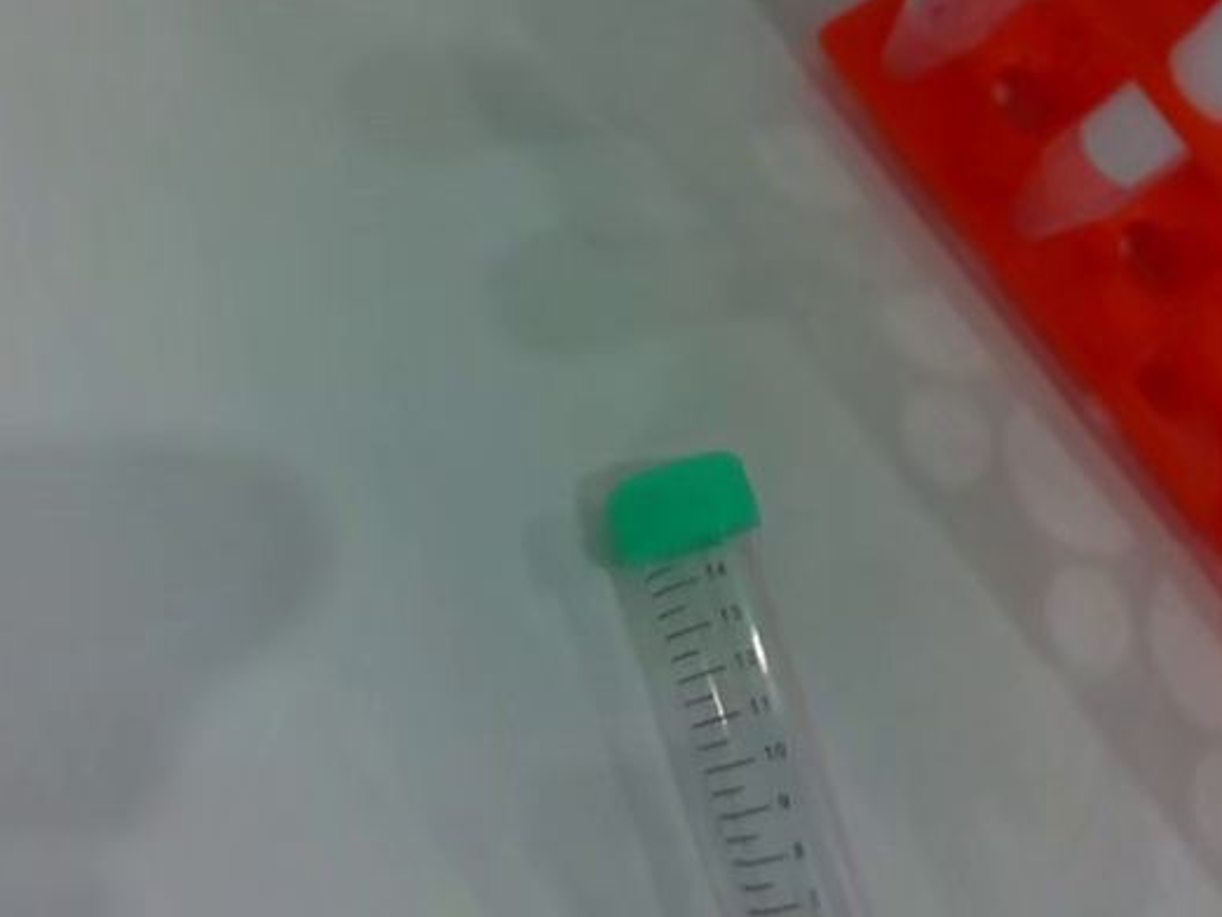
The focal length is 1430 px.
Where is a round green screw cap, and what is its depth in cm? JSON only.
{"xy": [681, 507], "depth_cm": 18.6}
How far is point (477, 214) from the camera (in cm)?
20.6
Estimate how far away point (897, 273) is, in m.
0.23
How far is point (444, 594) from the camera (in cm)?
18.5
